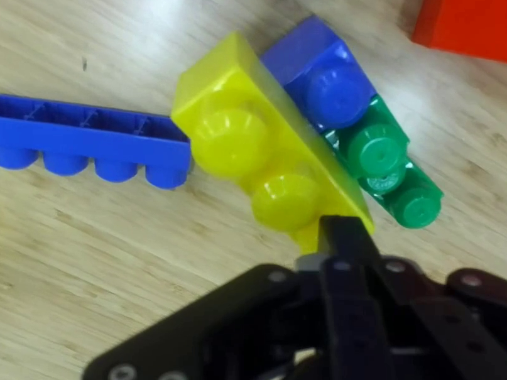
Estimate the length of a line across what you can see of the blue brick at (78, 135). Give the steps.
Physical span ≈ 4.5 cm
Opposite edges: (74, 174), (83, 104)
Span in the image = sqrt((83 - 74)^2 + (174 - 104)^2) = 71 px
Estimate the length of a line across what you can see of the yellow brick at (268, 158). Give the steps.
Physical span ≈ 4.0 cm
Opposite edges: (237, 184), (310, 126)
Span in the image = sqrt((310 - 237)^2 + (184 - 126)^2) = 93 px
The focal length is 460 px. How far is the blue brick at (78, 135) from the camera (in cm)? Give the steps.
Depth = focal length * physical span / span in the image = 460 * 4.5 / 71 = 29.2 cm
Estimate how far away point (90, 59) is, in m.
0.287
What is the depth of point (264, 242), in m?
0.339
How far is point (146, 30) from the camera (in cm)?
27.5
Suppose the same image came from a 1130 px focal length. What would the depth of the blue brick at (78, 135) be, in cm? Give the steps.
Depth = focal length * physical span / span in the image = 1130 * 4.5 / 71 = 71.6 cm
